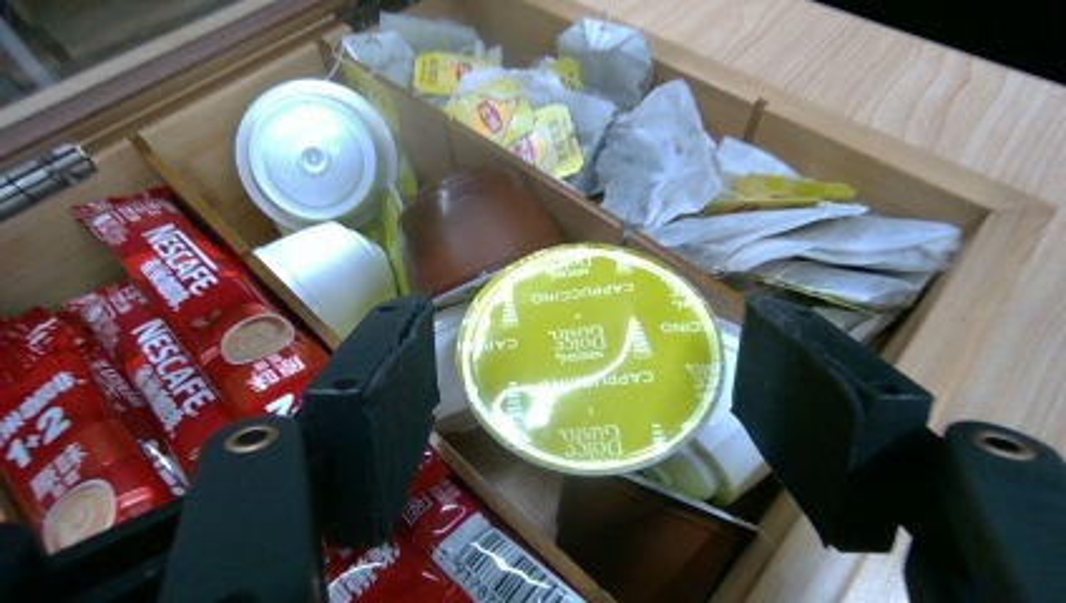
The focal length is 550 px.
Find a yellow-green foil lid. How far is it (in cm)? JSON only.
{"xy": [589, 350], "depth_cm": 10.8}
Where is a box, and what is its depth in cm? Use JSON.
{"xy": [172, 144], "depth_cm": 17.5}
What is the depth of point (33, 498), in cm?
10.6
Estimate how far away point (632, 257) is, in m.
0.122
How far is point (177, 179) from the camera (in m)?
0.161
